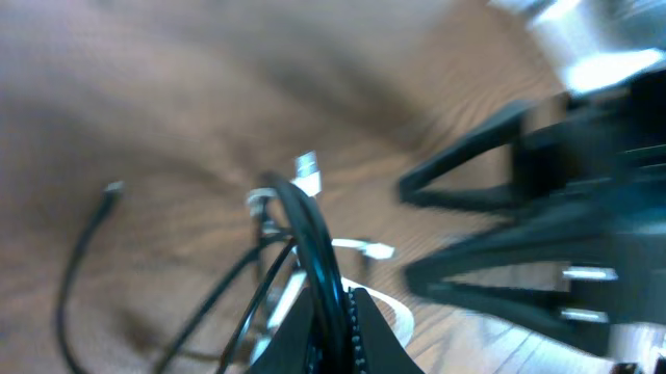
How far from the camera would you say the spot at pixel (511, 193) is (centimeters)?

Its depth is about 18.0 centimeters.

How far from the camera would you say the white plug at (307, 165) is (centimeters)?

Its depth is about 34.1 centimeters.

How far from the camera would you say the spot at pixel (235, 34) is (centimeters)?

Its depth is about 35.9 centimeters.

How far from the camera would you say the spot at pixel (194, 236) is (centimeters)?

Its depth is about 26.2 centimeters.

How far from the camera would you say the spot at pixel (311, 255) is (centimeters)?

Its depth is about 8.8 centimeters.

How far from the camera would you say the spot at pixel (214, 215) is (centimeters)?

Its depth is about 27.6 centimeters.

